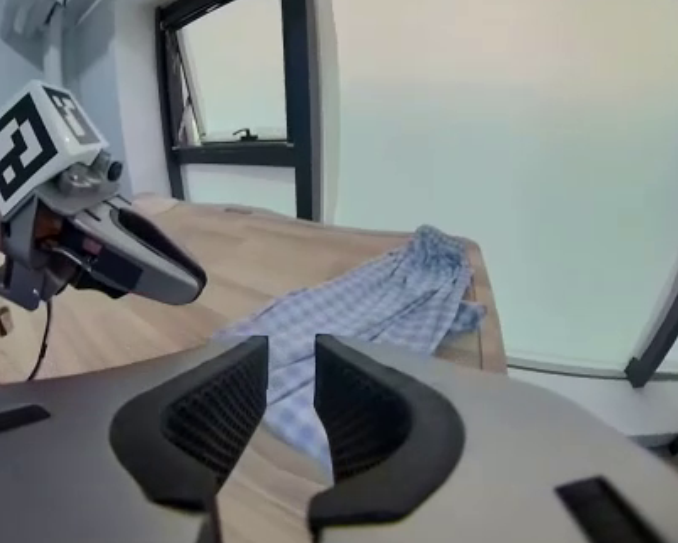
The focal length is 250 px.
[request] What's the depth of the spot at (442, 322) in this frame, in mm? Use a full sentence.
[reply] The distance between the lens and the spot at (442, 322) is 354 mm.
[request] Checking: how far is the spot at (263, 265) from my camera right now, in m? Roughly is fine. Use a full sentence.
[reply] The estimated depth of the spot at (263, 265) from the camera is 0.49 m.
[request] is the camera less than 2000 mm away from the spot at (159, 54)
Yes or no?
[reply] yes
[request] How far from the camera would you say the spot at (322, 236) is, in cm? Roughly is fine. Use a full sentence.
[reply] The range from the camera to the spot at (322, 236) is 62 cm.
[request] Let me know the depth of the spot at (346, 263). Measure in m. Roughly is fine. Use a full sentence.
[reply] The estimated depth of the spot at (346, 263) from the camera is 0.51 m.
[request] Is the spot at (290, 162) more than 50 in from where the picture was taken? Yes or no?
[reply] no
